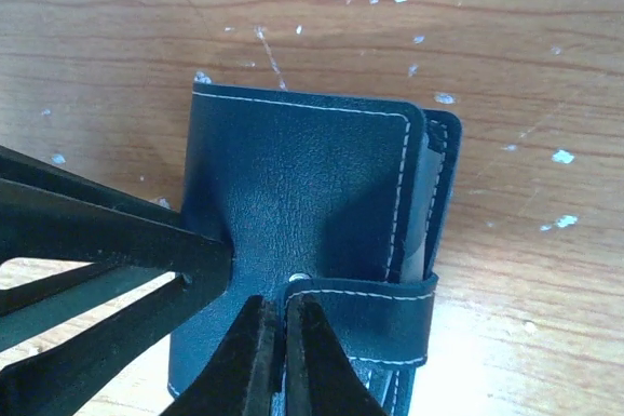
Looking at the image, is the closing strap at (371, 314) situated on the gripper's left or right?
right
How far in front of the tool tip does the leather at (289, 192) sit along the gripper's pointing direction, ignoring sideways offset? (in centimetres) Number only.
2.8
